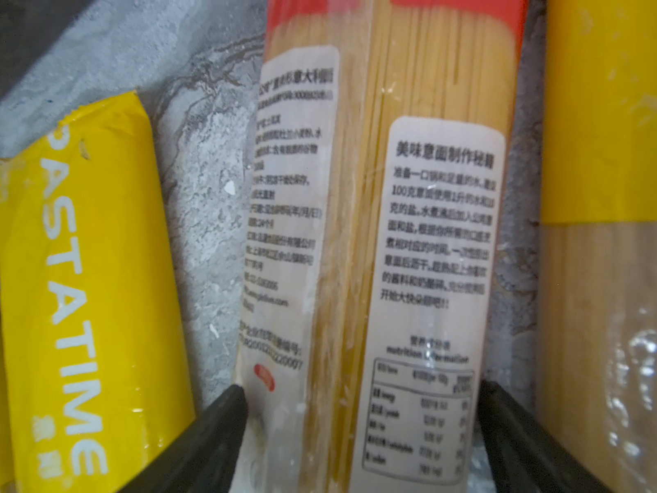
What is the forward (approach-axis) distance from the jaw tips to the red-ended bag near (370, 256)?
Roughly 6 millimeters
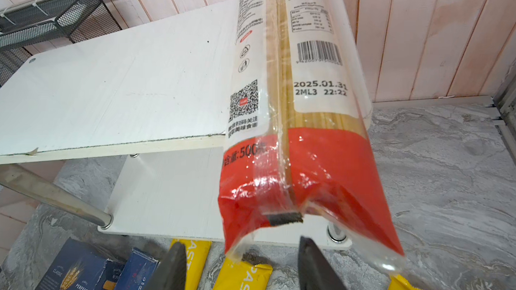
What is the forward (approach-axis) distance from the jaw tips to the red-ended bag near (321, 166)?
Roughly 31 millimeters
